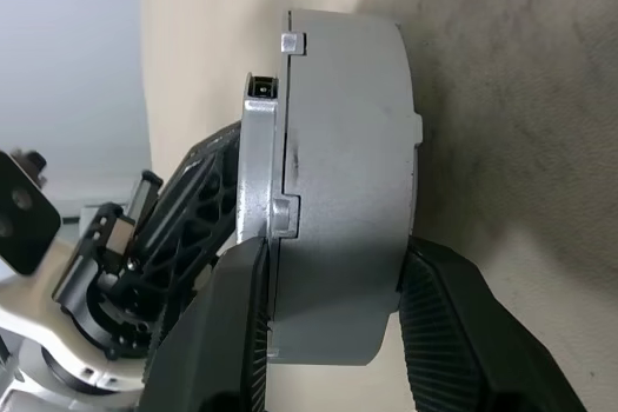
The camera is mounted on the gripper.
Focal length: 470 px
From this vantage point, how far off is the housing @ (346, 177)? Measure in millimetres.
Maybe 84 millimetres.
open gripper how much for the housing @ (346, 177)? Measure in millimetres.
It's about 25 millimetres across.
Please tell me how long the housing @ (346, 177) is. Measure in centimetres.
Around 7.5 centimetres, longest side.
